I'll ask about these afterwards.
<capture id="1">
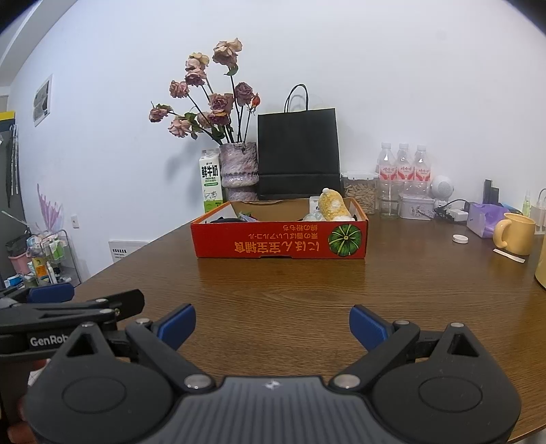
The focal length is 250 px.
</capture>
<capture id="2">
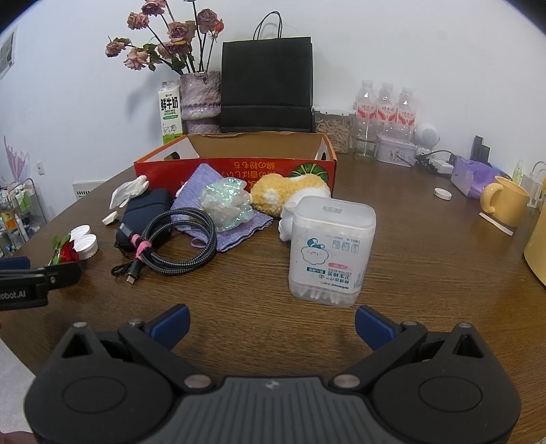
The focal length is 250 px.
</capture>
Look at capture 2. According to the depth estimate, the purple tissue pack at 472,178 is 0.430 m from the camera.
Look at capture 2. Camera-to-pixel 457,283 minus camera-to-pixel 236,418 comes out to 0.195 m.
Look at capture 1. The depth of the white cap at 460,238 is 0.480 m.
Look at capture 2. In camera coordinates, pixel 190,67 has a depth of 0.594 m.
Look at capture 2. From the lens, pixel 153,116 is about 0.801 m away.
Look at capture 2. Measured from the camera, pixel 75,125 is 0.859 m away.
